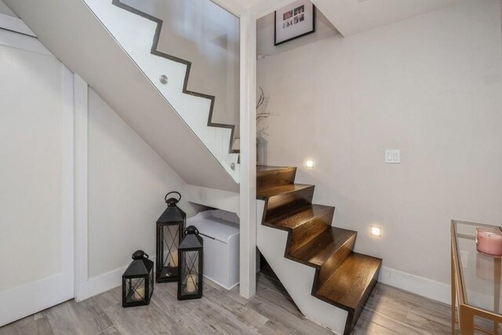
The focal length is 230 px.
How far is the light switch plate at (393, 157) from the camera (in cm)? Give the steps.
Edges: (384, 156), (400, 156)
True size: about 13.4 cm
Apparent size = 400 - 384 = 16 px
Depth = focal length * true size / apparent size = 230 * 13.4 / 16 = 192.6 cm
